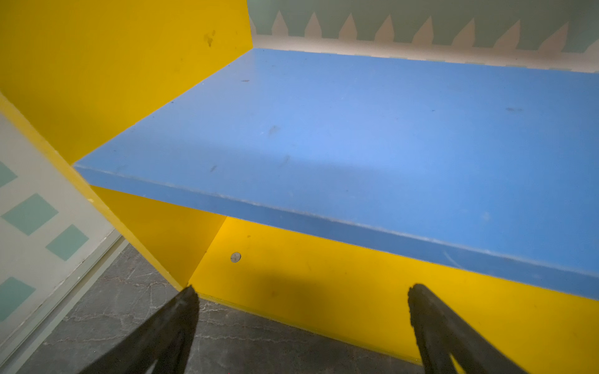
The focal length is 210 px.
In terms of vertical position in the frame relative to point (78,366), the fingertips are further up.
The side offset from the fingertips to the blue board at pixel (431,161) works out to 6.0 cm to the right.
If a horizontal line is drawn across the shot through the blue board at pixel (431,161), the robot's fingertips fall below it.
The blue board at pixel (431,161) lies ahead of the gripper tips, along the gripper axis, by 2.9 cm.
